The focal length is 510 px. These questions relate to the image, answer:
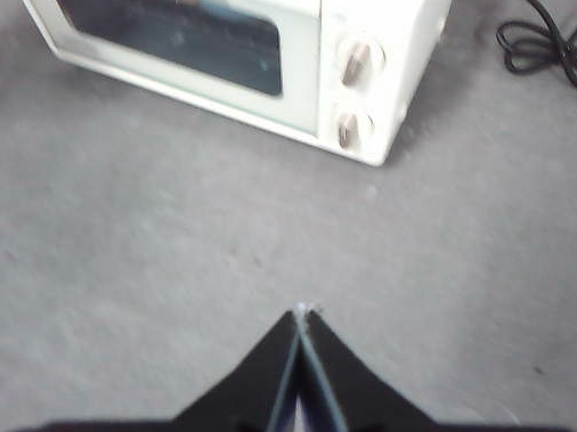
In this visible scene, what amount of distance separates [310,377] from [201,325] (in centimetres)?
34.7

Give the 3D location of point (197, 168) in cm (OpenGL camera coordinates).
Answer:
(-9.0, 4.8, -51.3)

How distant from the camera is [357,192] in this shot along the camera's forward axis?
0.498 meters

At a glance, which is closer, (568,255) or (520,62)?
(568,255)

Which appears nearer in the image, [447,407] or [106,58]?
[447,407]

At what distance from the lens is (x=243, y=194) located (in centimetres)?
49.8

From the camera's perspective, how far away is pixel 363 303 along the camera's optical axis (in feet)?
1.453

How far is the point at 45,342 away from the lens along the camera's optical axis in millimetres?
431

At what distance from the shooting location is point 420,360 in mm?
419

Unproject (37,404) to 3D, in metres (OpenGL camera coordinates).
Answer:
(-0.196, -0.147, -0.407)

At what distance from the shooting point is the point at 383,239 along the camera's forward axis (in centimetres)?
47.2

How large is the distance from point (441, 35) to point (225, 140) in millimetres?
285

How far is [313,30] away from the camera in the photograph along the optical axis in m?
0.377

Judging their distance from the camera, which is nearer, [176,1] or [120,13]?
[176,1]

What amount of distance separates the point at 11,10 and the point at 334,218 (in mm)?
469

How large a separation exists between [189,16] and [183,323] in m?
0.254

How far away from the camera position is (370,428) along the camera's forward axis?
6.5 cm
